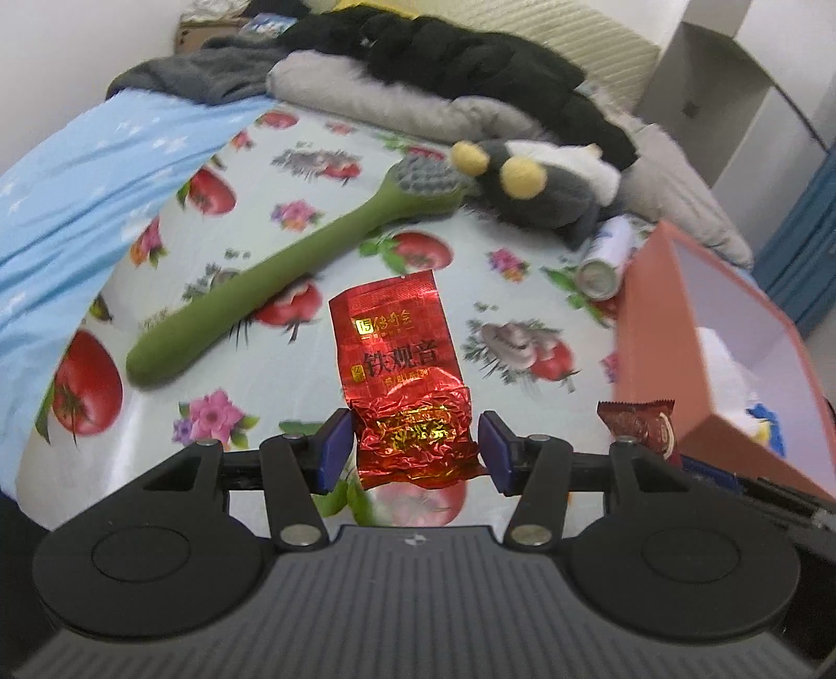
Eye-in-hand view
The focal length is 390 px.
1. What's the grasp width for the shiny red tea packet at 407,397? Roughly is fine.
5 cm.
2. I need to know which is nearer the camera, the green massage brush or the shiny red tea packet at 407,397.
The shiny red tea packet.
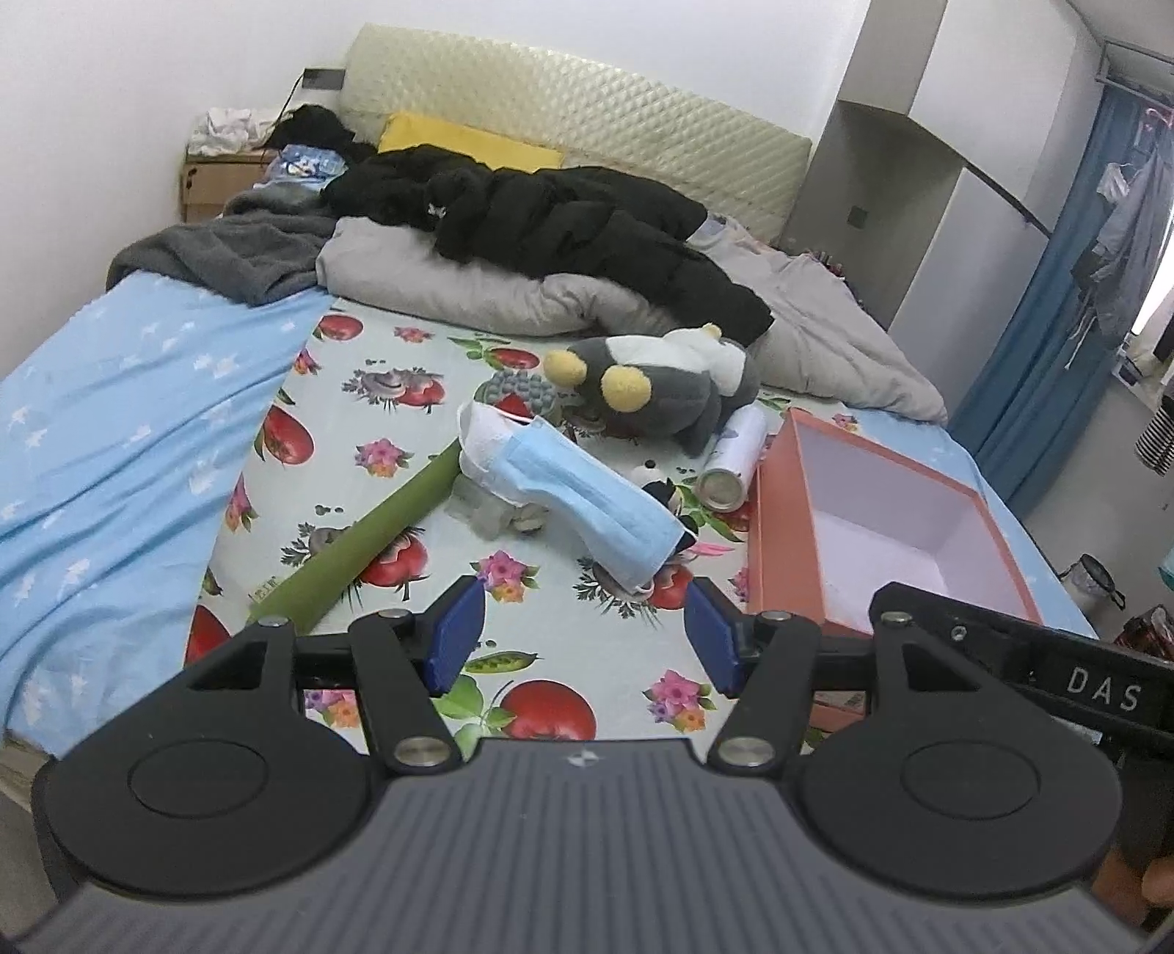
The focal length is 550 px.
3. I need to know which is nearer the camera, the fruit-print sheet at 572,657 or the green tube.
The green tube.
